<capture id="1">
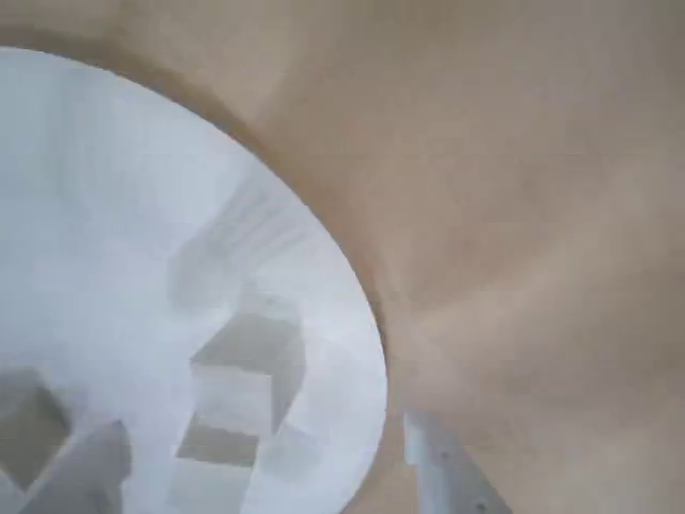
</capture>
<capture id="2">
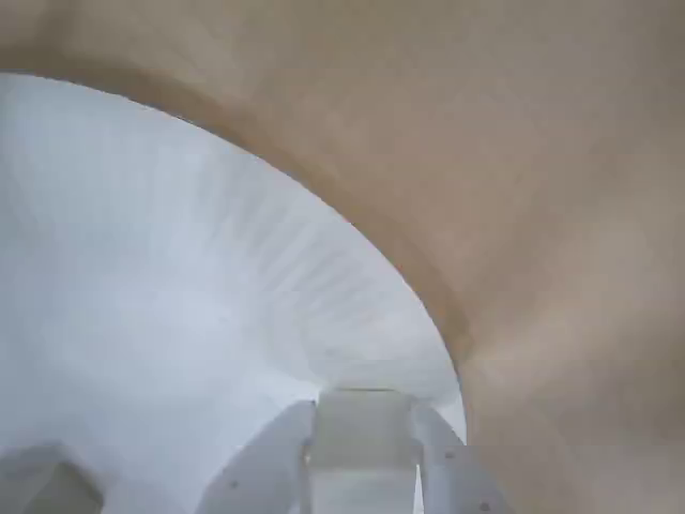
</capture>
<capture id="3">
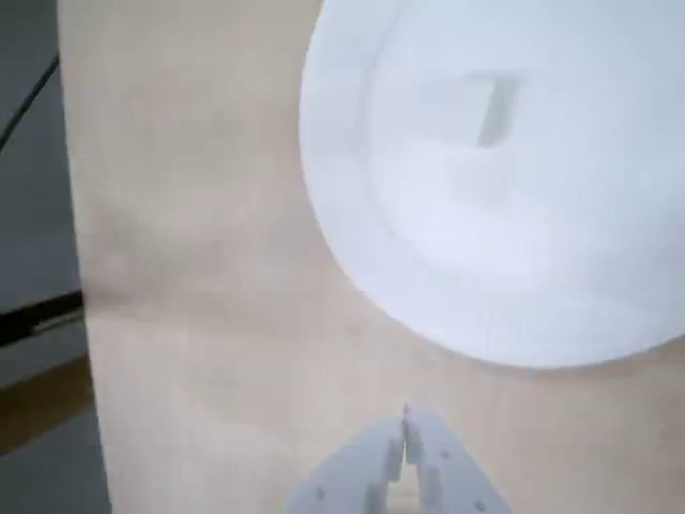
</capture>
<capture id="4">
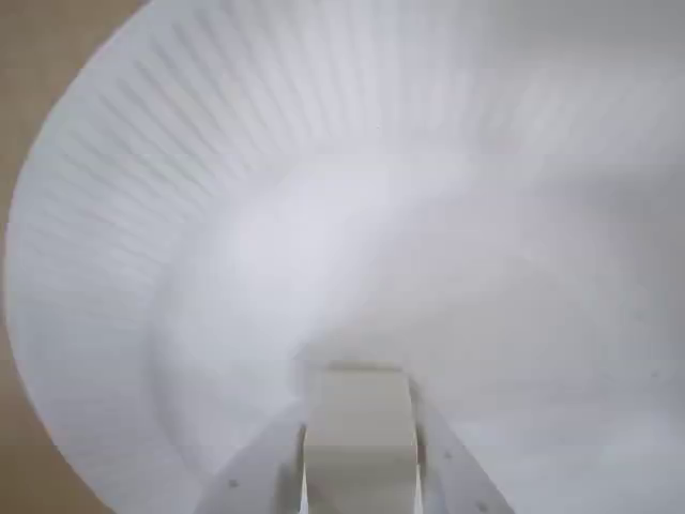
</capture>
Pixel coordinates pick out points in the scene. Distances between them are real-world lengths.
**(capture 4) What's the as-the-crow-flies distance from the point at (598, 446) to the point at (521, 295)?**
5.1 centimetres

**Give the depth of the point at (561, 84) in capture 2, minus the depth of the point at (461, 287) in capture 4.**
-2.6 centimetres

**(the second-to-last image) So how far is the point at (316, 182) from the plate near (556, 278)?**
11.8 centimetres

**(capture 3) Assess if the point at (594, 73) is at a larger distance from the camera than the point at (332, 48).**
nope

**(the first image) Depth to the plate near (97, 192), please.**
10.1 centimetres

